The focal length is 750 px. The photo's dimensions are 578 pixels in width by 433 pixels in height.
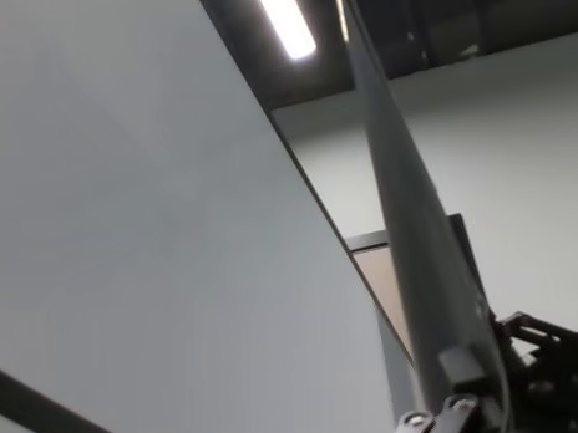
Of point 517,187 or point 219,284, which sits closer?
point 219,284

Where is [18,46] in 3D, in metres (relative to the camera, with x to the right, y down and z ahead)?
(-0.120, -0.075, 0.337)

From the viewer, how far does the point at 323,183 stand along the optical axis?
2.177 meters

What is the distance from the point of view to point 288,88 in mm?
2366

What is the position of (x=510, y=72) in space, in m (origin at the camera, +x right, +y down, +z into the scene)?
(0.649, -0.422, 2.197)

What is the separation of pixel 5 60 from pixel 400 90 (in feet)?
6.636

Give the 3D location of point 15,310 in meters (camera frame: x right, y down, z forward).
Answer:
(-0.103, 0.035, 0.286)

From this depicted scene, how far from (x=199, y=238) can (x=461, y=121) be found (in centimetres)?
177.2

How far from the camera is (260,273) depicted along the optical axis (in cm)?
59.8

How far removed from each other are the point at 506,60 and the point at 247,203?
1.804m

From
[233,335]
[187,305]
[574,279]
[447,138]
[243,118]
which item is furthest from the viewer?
[447,138]

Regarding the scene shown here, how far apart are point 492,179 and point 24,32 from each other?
180.5 centimetres

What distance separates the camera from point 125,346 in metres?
0.356

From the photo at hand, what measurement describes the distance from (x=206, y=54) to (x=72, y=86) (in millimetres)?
258

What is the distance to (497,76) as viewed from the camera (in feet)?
7.226

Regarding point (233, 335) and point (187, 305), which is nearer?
point (187, 305)

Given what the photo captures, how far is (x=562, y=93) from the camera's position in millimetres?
2116

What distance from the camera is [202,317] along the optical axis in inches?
17.95

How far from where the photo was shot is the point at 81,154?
0.368 m

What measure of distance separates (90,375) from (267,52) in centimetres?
202.8

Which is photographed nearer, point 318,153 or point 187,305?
point 187,305

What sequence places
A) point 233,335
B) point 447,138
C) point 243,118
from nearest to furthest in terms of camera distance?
point 233,335 < point 243,118 < point 447,138

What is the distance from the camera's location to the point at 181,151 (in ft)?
1.644
